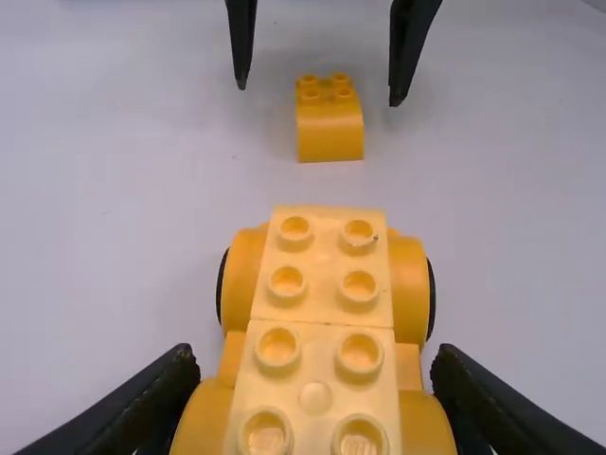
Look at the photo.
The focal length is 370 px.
gripper-frame up/down to the yellow plastic toy car located at (x=324, y=261) (cm) = up: 2.6
fingers to the yellow plastic toy car located at (x=324, y=261) forward along the tool axis (cm) = 0.8
gripper lateral delta to the yellow plastic toy car located at (x=324, y=261) (cm) = right: 0.3
